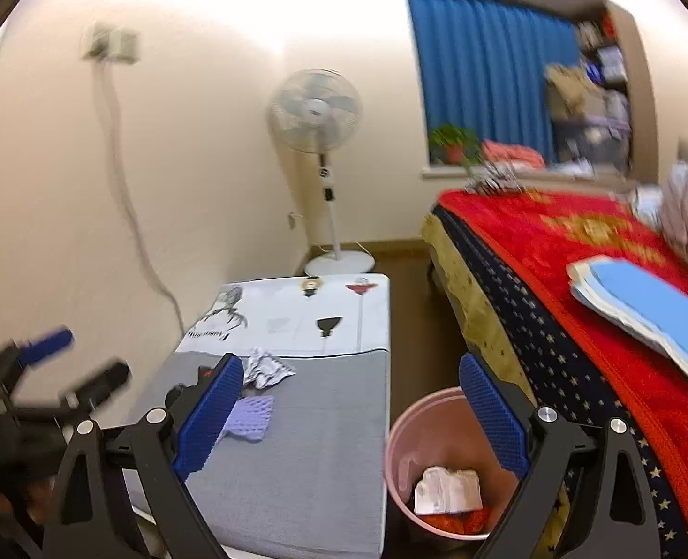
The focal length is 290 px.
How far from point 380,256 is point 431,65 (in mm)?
1603

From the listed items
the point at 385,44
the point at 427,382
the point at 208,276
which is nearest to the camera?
the point at 208,276

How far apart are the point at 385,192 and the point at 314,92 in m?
0.729

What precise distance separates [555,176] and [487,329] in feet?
5.214

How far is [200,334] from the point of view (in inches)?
24.11

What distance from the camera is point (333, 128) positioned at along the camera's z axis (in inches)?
49.42

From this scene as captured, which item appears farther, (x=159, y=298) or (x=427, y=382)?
(x=427, y=382)

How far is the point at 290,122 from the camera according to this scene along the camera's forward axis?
1.208 meters

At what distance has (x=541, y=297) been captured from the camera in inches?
14.67

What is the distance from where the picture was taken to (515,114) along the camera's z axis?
1769 mm

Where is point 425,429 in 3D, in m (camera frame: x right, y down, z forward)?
(0.126, 0.235, 0.396)

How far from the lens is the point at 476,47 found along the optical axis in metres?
1.576

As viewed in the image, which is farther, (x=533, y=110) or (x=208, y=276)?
(x=533, y=110)

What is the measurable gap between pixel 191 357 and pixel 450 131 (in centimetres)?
188.0

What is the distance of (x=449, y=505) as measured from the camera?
1.234ft

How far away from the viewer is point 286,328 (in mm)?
604

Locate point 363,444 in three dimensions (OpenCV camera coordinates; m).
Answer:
(0.024, 0.212, 0.328)
